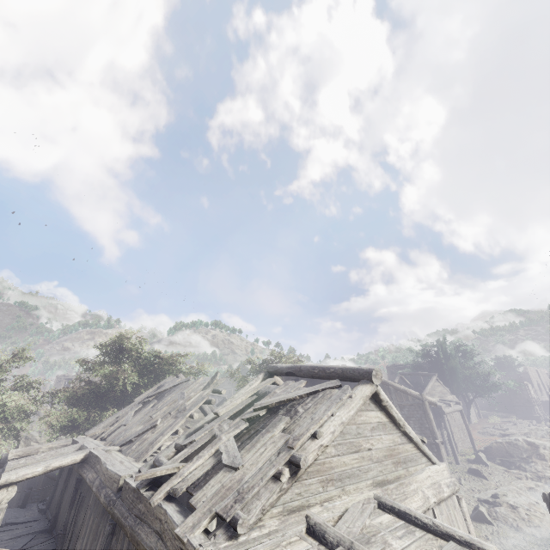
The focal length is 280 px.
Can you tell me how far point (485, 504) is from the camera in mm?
19547

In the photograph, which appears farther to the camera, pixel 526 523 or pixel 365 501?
pixel 526 523

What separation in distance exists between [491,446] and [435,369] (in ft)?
46.7

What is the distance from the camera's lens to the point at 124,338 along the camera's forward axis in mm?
23172

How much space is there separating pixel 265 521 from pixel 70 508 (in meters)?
9.41

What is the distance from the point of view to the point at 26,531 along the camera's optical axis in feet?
35.6

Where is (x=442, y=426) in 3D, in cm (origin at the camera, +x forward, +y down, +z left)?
(3045, 1680, -1851)

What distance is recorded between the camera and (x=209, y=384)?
12750 millimetres

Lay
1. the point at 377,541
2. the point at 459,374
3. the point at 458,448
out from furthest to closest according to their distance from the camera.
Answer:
the point at 459,374, the point at 458,448, the point at 377,541

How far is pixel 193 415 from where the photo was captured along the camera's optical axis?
10.8 m

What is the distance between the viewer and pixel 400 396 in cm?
2384

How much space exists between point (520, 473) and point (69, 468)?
34570 millimetres

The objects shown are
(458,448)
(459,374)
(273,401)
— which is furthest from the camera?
(459,374)

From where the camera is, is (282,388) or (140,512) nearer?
(140,512)

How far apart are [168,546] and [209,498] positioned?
90cm

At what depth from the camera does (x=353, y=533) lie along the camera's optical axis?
504 centimetres

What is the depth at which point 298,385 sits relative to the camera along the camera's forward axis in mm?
8602

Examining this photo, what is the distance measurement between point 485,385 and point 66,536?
4788 centimetres

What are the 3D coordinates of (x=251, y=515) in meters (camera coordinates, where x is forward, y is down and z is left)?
(4.57, 4.00, 0.39)

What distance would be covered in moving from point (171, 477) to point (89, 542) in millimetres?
4296

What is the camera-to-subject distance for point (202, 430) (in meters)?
7.73

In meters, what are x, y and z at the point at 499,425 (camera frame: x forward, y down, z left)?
(40.53, 22.23, -33.12)

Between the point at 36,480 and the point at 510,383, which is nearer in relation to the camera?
the point at 36,480
